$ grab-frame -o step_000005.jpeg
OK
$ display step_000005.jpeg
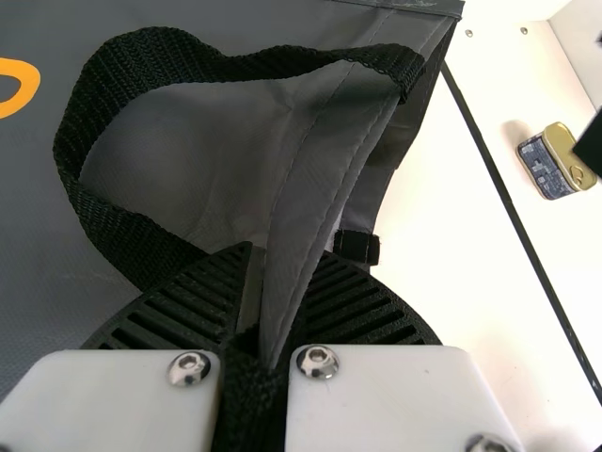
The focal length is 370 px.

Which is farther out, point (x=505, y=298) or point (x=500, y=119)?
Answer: point (x=500, y=119)
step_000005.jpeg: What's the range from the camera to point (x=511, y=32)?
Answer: about 23.5 inches
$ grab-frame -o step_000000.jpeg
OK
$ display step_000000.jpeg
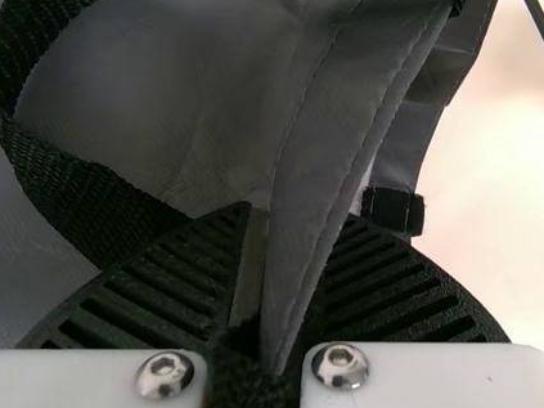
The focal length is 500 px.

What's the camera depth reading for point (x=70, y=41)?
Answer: about 8.7 inches
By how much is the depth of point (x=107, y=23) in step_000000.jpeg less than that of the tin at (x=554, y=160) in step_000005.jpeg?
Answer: 9.8 inches
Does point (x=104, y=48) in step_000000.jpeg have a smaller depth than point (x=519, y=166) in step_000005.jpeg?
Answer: yes
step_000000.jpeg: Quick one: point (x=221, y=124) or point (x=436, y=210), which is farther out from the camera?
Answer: point (x=436, y=210)
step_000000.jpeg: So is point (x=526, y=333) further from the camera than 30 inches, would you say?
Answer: no
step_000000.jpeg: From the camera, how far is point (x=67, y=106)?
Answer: about 8.7 inches
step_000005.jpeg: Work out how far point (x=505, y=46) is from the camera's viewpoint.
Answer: about 22.8 inches
